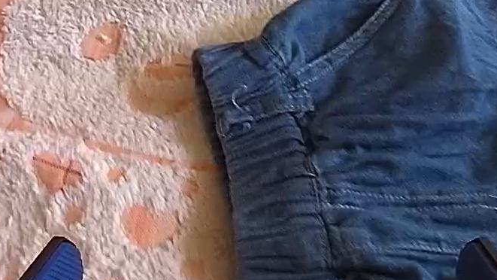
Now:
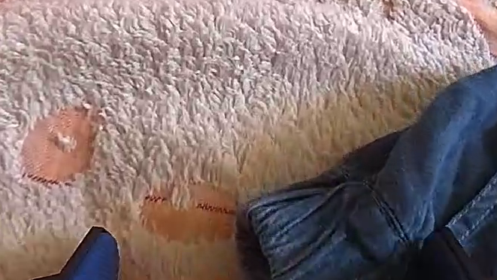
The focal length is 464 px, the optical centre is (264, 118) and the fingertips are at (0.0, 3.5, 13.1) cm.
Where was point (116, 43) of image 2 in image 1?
out of view
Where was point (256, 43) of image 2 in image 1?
out of view
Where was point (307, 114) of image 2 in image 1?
[240, 20]
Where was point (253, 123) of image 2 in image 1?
[208, 25]
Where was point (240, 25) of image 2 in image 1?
out of view
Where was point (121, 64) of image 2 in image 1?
out of view
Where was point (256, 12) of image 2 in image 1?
out of view
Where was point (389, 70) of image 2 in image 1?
out of view
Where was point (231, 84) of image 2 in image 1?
[196, 6]
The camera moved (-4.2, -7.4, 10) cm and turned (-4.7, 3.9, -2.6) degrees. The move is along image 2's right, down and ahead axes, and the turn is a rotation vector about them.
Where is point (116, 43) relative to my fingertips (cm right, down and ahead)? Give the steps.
Same point in image 1: out of view, so can't triangulate
Depth ≈ 14.0 cm
Right of the camera ≈ -4.7 cm
Down from the camera ≈ -2.4 cm
Offset = (right, down, depth) − fingertips = (-4.7, -2.4, 14.0) − (0.0, 3.5, 13.1) = (-4.7, -5.9, 0.9) cm
Would closing now pinch that exact spot? no
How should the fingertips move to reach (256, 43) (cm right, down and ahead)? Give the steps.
Same point in image 1: out of view, so can't triangulate
Depth ≈ 14.9 cm
Right of the camera = (x − centre x) × depth / focal length = (256 − 264) × 14.9 / 464 = -0.3 cm
Down from the camera = (y − centre y) × depth / focal length = (43 − 118) × 14.9 / 464 = -2.4 cm
Offset = (right, down, depth) − fingertips = (-0.3, -2.4, 14.9) − (0.0, 3.5, 13.1) = (-0.3, -5.9, 1.8) cm
Would closing now pinch that exact spot? no
